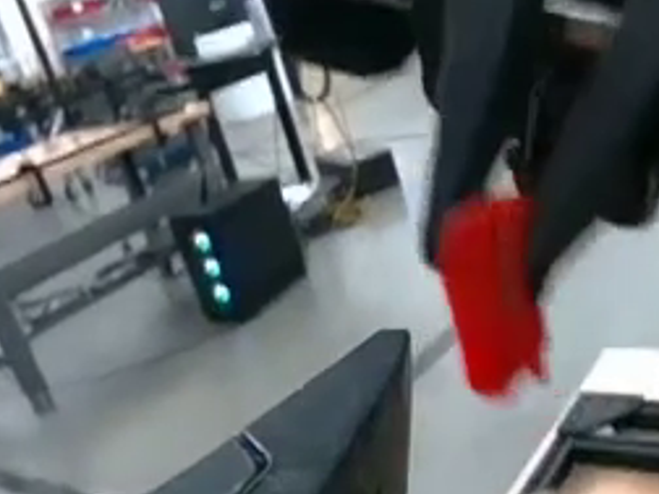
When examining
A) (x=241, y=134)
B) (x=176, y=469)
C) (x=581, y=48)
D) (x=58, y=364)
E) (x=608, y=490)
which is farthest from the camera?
(x=241, y=134)

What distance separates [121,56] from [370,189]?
1580 mm

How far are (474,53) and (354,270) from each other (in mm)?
3892

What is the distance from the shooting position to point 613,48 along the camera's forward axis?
167mm

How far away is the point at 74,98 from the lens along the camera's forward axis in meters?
4.27

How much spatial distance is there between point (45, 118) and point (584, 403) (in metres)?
4.00

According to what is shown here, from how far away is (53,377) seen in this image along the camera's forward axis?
3.85 meters

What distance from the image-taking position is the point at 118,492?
108.64 inches

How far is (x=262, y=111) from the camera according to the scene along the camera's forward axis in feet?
16.76

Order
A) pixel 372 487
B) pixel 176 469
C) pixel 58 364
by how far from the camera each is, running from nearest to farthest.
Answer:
pixel 372 487 → pixel 176 469 → pixel 58 364

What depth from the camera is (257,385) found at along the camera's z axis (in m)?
3.18

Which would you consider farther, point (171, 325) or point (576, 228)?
point (171, 325)

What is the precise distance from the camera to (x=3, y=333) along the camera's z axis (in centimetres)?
360.0

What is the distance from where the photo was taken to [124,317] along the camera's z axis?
433.0 centimetres

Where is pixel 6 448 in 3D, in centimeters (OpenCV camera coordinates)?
(-116.1, 73.9, 334.7)

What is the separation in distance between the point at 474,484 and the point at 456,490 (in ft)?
0.17

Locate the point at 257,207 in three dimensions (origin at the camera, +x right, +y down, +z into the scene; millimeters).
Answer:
(-302, -175, 3887)

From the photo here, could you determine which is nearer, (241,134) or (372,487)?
(372,487)

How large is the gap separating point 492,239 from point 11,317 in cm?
371.3

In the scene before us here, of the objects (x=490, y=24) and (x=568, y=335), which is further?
(x=568, y=335)

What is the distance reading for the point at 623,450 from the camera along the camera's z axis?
673mm

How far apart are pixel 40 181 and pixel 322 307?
1257 mm

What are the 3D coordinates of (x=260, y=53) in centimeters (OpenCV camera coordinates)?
(-34.4, -101.4, 455.3)
